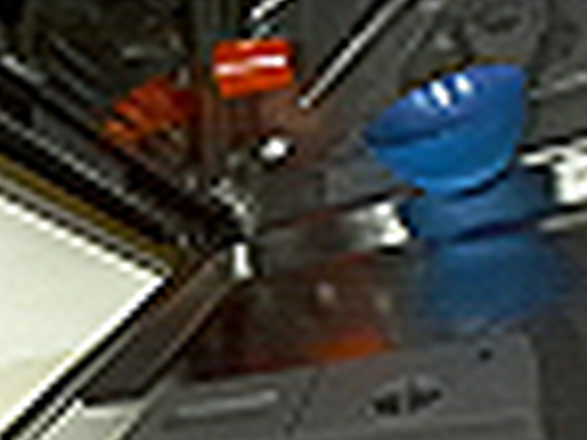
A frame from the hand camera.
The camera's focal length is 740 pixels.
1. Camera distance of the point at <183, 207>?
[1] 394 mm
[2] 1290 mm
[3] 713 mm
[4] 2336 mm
3
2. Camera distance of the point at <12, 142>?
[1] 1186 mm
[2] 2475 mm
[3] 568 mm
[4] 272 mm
3
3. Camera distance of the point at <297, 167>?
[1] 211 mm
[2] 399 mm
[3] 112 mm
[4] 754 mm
4
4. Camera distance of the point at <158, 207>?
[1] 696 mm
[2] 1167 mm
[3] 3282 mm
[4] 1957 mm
1
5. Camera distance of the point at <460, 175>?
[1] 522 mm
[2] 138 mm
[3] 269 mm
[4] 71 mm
1
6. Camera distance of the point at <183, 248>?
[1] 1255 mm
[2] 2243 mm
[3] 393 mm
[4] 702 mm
4
